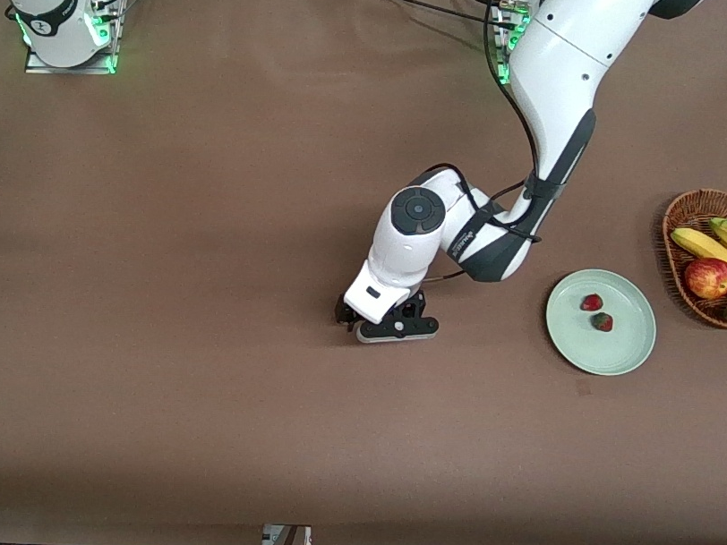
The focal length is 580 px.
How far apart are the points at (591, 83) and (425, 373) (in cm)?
55.8
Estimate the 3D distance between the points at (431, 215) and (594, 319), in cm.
52.6
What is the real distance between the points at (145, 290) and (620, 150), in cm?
99.0
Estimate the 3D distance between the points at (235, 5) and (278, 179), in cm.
43.8
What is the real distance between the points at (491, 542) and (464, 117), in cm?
81.1
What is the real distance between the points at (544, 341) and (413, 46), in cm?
68.0
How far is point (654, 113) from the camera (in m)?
1.220
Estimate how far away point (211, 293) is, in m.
1.100
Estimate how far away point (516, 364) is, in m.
1.054
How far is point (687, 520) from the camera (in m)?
0.971
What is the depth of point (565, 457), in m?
1.003
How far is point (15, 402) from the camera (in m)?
1.033
